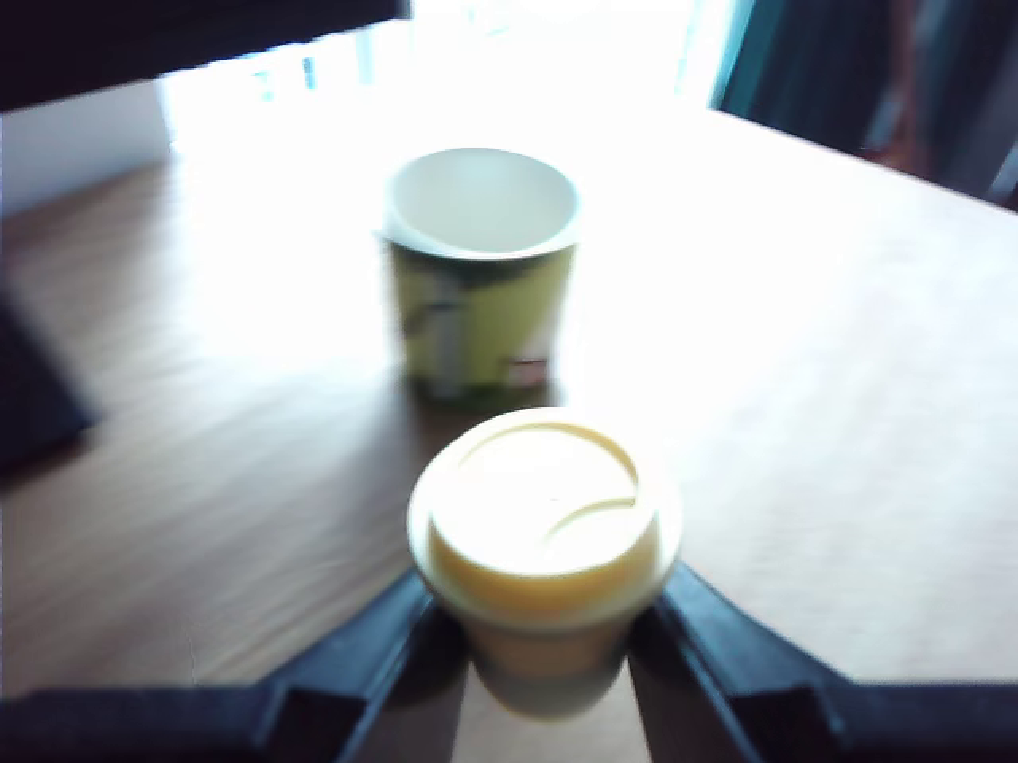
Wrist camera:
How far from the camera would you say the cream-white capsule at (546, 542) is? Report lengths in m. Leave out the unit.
0.088
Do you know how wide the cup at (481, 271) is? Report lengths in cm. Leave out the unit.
6.3
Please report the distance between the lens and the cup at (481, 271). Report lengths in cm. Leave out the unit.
23.9
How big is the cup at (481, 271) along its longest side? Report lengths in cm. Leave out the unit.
10.0
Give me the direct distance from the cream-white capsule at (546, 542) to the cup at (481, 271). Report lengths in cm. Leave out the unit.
16.2
